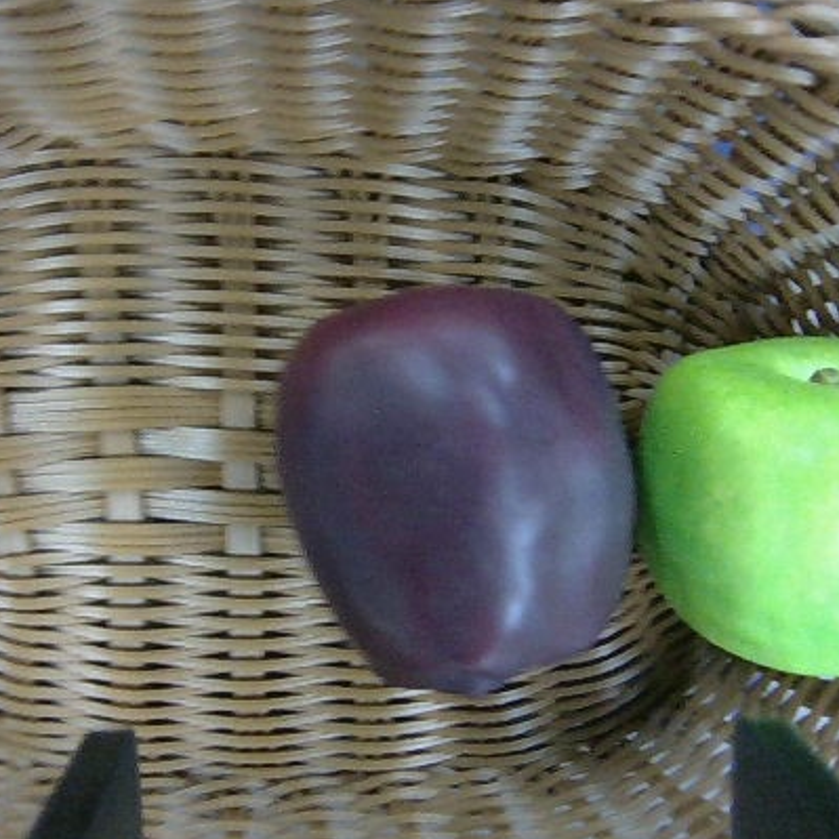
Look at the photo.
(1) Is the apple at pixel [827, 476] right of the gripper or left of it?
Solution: right
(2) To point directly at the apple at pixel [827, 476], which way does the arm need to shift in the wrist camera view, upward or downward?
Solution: up
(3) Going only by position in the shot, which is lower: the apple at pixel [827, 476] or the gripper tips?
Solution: the gripper tips
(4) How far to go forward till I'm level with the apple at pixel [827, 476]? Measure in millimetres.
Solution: 45 mm
